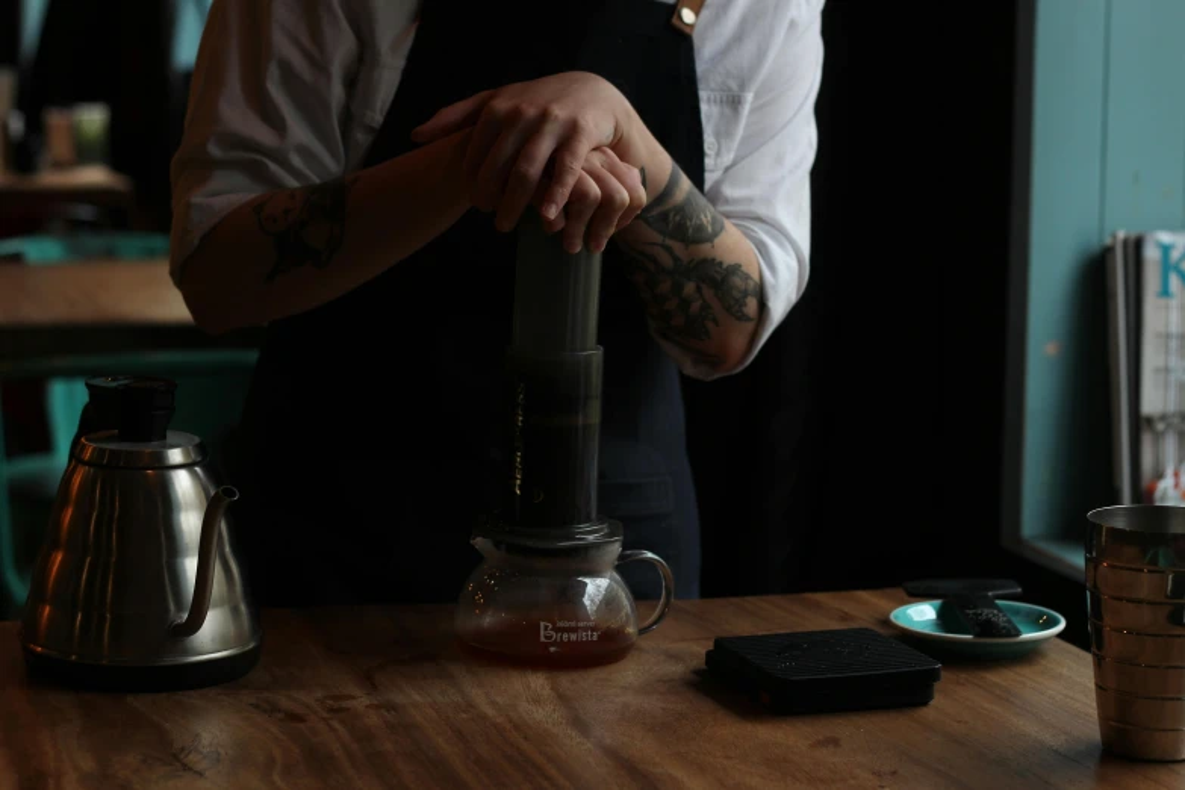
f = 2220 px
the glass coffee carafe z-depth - 1.52 m
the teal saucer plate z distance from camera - 1.57 m
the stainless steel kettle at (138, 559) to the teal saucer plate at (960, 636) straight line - 0.57 m
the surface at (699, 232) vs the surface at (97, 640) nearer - the surface at (97, 640)
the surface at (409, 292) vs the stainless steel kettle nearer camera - the stainless steel kettle
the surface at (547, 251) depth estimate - 1.52 m
